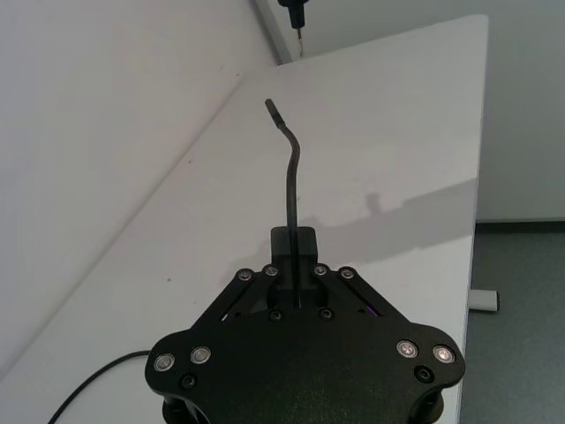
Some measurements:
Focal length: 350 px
[request] how far is the surface at (47,25) from the grey floor seen at (530,370) in real life
(in cm) Return JSON.
[reply] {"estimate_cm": 120.1}
[request] Checking: how far is the surface at (96,217) from my camera right now? (in cm) Return JSON.
[reply] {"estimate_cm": 55.0}
[request] Guess how far the surface at (47,25) is from the lens. (in cm) Return JSON.
[reply] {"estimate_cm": 48.7}
[request] Determine whether the surface at (55,34) or the grey floor seen at (530,370) is closer to the camera. Return JSON.
[reply] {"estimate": "surface at (55,34)"}
[request] Estimate the true distance between the surface at (214,269) and the surface at (449,311). (in cm) Return JSON.
[reply] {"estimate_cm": 25.1}
[request] Estimate how far the surface at (527,378) lies from the surface at (96,217) in the physical scene. (in cm) Return JSON.
[reply] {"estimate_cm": 101.3}
[request] What's the z-distance of the surface at (432,106) from the camera? (in cm) Return JSON.
[reply] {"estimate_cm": 49.1}
[request] Can you tell me whether the surface at (527,378) or the surface at (449,311) is closer to the camera? Return JSON.
[reply] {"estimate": "surface at (449,311)"}
